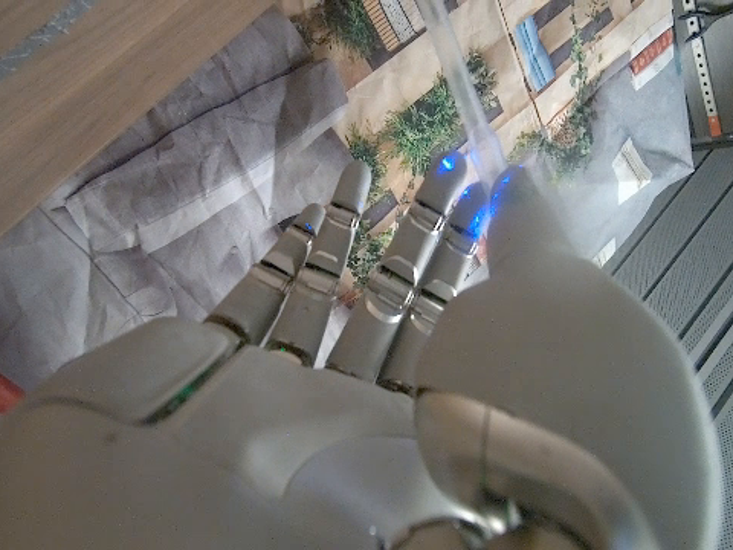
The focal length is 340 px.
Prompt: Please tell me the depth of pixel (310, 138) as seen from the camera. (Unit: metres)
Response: Approximately 0.563 metres

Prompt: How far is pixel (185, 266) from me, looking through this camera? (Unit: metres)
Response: Approximately 0.528 metres

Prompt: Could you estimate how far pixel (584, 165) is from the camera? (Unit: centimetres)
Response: Approximately 75.6 centimetres

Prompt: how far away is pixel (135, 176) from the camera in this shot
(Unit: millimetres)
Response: Approximately 493 millimetres

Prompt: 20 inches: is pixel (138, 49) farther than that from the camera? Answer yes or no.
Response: No

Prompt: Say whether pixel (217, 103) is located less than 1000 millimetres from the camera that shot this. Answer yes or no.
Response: Yes

